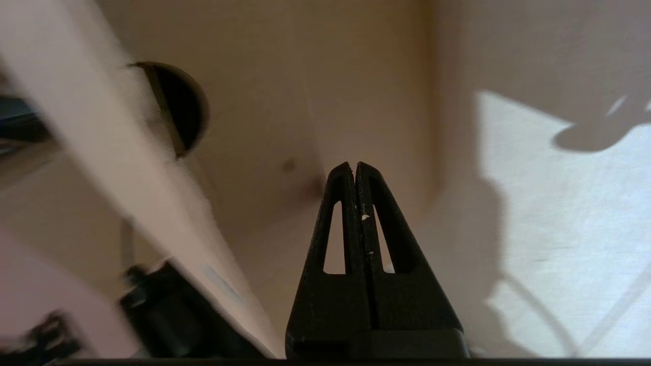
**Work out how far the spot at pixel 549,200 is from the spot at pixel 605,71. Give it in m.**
0.083 metres

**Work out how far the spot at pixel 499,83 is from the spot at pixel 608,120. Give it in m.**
0.050 metres

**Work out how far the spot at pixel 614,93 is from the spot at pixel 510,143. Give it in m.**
0.055 metres

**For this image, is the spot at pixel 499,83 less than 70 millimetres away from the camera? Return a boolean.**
False

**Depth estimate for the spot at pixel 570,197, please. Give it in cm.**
18.4 centimetres

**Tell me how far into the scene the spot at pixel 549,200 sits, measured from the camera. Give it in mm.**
195 millimetres

